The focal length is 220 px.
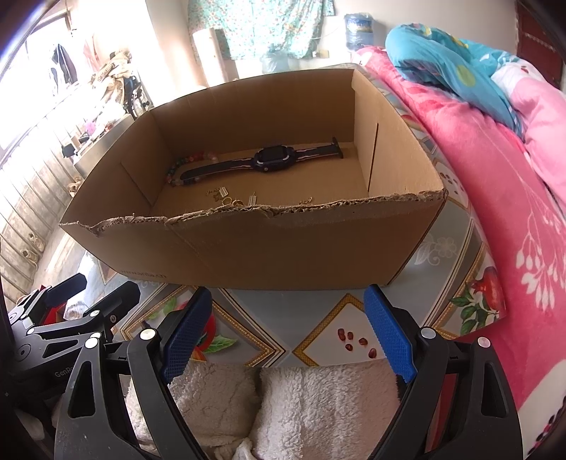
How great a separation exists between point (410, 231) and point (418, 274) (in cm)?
9.1

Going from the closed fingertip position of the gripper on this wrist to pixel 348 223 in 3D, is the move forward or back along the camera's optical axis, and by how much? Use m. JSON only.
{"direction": "back", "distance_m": 0.036}

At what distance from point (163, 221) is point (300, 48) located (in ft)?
7.088

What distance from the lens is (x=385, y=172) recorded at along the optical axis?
0.161m

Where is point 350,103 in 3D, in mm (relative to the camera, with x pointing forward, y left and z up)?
(236, -78, 166)

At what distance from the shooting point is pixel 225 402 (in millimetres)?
164

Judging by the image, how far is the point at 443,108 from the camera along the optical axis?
0.277 meters

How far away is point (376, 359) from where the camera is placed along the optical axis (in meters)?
0.138

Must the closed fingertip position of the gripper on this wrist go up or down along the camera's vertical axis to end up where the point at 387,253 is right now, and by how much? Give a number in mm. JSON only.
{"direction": "up", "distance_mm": 24}

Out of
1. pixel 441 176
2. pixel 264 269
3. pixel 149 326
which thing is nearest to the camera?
pixel 264 269

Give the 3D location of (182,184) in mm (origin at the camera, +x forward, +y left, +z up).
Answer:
(284, 156, 70)

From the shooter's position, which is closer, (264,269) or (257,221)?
(257,221)

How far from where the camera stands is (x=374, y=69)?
1.646 ft

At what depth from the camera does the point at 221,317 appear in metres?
0.174

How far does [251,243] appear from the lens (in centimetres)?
11.3

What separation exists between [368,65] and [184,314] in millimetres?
823

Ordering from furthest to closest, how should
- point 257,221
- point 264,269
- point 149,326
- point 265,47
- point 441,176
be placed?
point 265,47 > point 441,176 > point 149,326 > point 264,269 > point 257,221

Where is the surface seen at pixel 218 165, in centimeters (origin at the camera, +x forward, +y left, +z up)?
(28.0, 9.7, 9.3)

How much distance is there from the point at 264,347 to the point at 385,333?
0.108m

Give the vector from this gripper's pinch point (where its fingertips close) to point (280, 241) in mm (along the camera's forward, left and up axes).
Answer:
(-20, 5, 32)

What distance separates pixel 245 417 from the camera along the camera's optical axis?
0.162 meters

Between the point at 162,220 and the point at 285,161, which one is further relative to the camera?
the point at 285,161

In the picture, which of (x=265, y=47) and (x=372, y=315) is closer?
(x=372, y=315)

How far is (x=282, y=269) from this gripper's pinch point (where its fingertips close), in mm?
18

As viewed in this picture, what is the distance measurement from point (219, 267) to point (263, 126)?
8.45 inches

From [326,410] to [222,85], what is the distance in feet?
1.186

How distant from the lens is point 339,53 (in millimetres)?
1470
